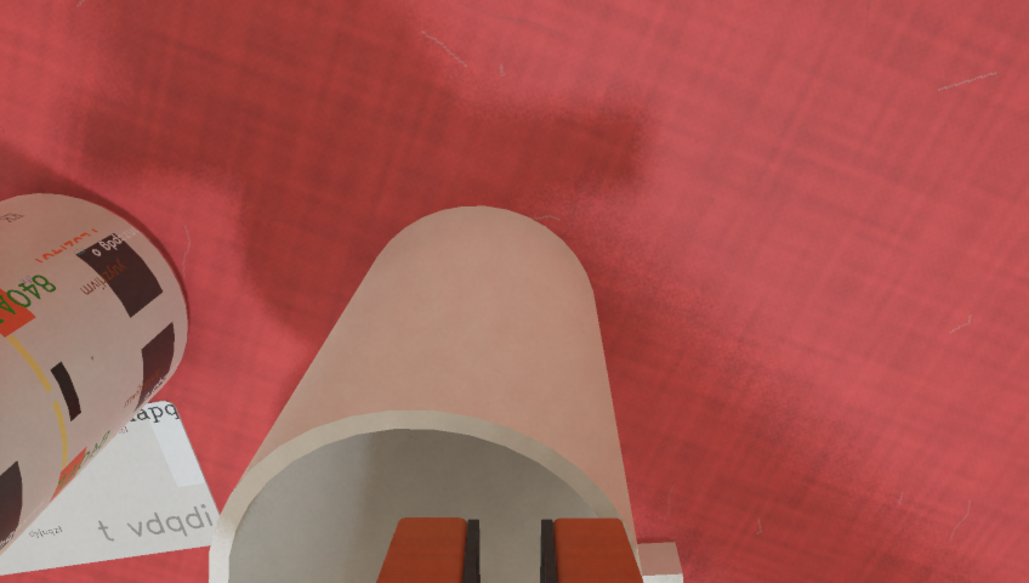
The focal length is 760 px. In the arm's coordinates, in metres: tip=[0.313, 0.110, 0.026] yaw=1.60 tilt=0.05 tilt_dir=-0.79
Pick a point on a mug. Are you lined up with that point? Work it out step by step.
Mug: at (442, 360)
Going straight down, the gripper lands at: (525, 282)
Offset right in the picture ≈ -0.011 m
Offset up in the picture ≈ 0.020 m, ignoring height (the point only appears below the landing spot because of the viewpoint)
Picture right, in the arm's axes = (cos(yaw), sin(yaw)) = (cos(1.60), sin(1.60)) = (-0.029, 1.000)
Picture up, in the arm's axes = (-sin(yaw), cos(yaw)) = (-1.000, -0.029)
Move = offset right × picture right + offset up × picture up = -0.011 × (-0.029, 1.000) + 0.020 × (-1.000, -0.029) = (-0.020, -0.012) m
Goal = tip + move = (0.313, 0.110) + (-0.020, -0.012) = (0.293, 0.098) m
Distance to move = √((-0.020)² + (-0.012)²) = 0.023 m
Lined up (within 0.02 m)? 0.023 ≥ 0.02, so no
